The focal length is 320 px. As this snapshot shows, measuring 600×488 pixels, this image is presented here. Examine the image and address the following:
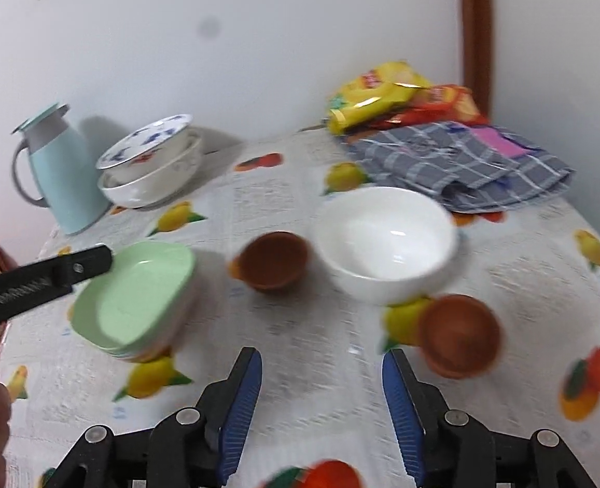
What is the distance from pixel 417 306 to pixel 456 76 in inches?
24.26

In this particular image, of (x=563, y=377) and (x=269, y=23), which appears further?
(x=269, y=23)

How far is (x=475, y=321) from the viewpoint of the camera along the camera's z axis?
0.22 meters

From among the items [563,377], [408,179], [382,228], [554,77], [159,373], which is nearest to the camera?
[563,377]

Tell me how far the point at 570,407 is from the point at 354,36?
662 mm

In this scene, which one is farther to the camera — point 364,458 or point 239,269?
point 239,269

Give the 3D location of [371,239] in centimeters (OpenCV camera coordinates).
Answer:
(7.1, -0.5, 31.2)

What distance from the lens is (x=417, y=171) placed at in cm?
32.2

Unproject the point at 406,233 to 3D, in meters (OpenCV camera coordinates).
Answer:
(0.101, -0.011, 0.295)

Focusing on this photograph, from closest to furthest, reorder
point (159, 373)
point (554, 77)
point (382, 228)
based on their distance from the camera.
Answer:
point (159, 373), point (382, 228), point (554, 77)

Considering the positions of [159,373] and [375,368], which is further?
[159,373]

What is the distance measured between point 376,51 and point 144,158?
1.569ft

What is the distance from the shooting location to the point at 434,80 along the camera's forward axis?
1.983 feet

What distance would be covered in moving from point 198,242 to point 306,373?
226 mm

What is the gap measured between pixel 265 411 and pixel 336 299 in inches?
4.71

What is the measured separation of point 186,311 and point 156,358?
0.183ft

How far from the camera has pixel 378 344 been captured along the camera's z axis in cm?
24.4

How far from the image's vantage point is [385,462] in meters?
0.17

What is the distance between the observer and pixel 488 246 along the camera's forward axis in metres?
0.30

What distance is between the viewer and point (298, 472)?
0.587ft

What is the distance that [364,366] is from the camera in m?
0.23

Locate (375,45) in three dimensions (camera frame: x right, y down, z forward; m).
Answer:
(0.143, -0.406, 0.546)

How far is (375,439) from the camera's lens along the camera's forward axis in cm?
18.7
